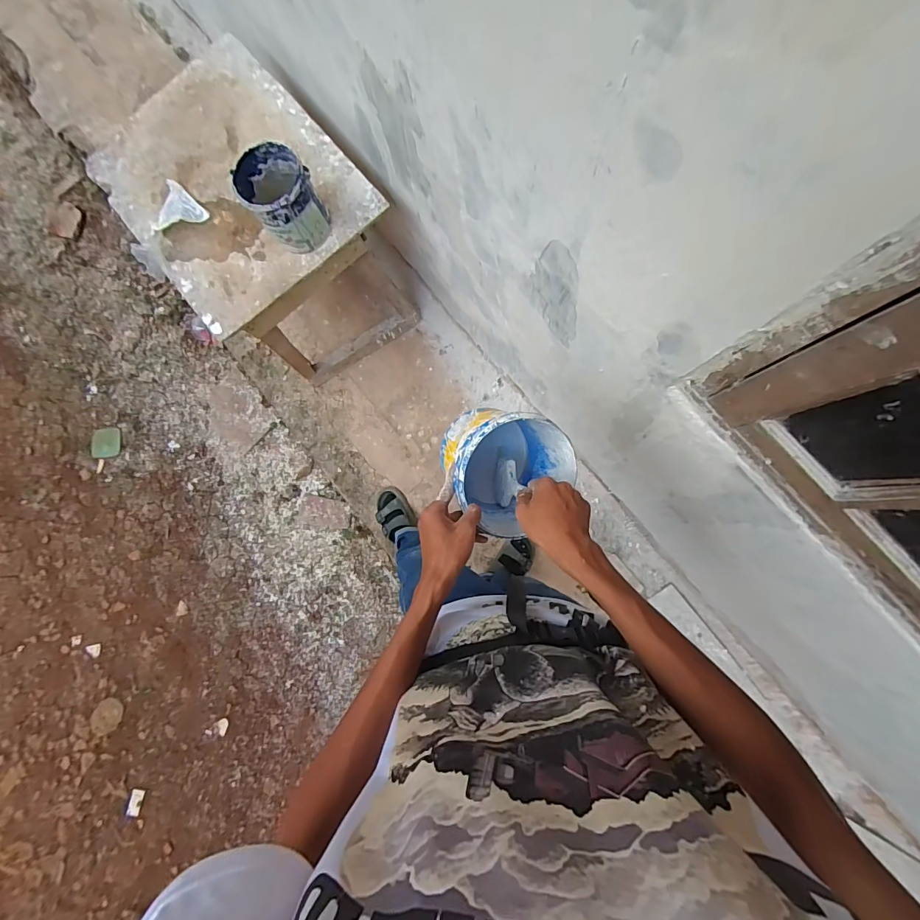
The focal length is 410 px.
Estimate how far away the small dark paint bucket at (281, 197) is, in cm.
96.4
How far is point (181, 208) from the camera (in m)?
1.057
